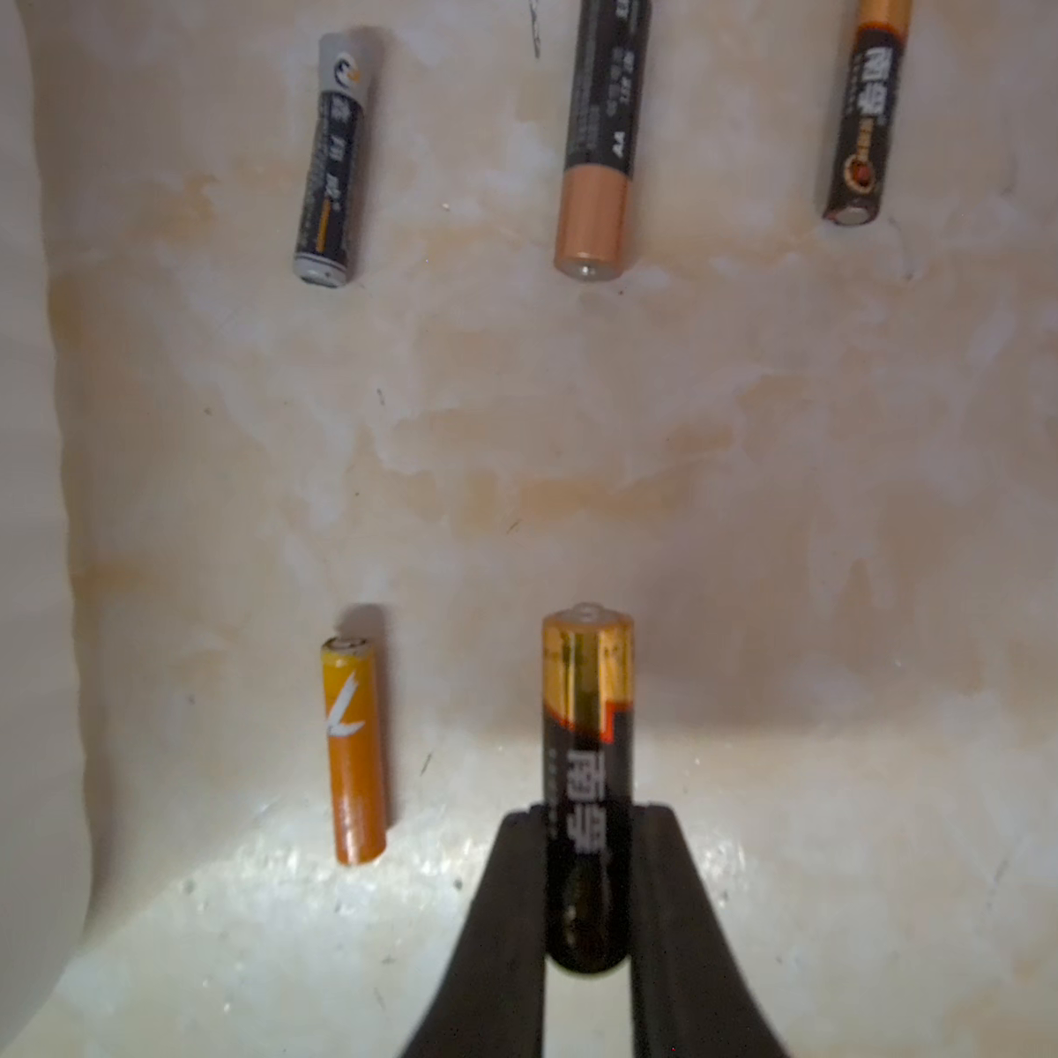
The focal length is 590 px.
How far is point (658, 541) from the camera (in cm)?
13.2
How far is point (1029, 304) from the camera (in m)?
0.13
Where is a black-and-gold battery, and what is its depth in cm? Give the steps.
Location: (585, 633)
Edges: (544, 788), (631, 788)
Size in pixels = 631 − 544 = 87 px
Actual size ≈ 1.3 cm
Depth = focal length × actual size / size in pixels = 590 × 1.3 / 87 = 8.8 cm
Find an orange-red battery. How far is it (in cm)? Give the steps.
Location: (350, 659)
Edges: (346, 638), (363, 862)
Size in pixels = √((363 − 346)² + (862 − 638)²) = 225 px
Actual size ≈ 4.5 cm
Depth = focal length × actual size / size in pixels = 590 × 4.5 / 225 = 11.8 cm
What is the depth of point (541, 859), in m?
0.08
